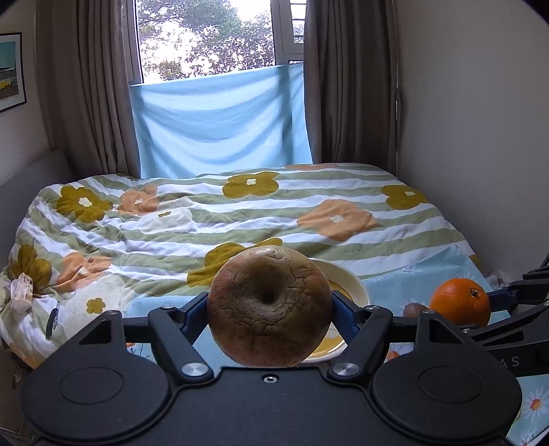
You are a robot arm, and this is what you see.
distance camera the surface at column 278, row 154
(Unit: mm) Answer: Looks like 1595 millimetres.
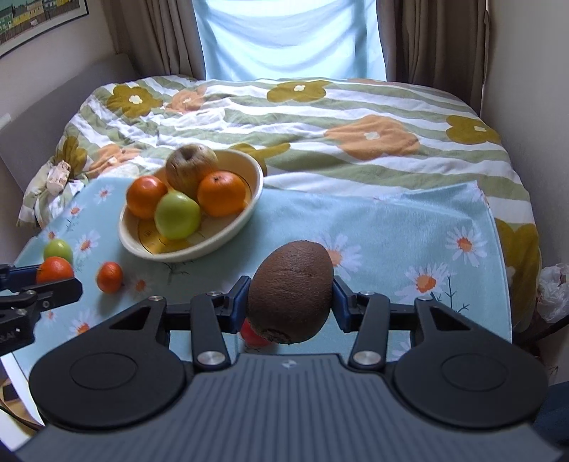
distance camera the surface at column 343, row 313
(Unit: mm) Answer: Looks like 100 millimetres.
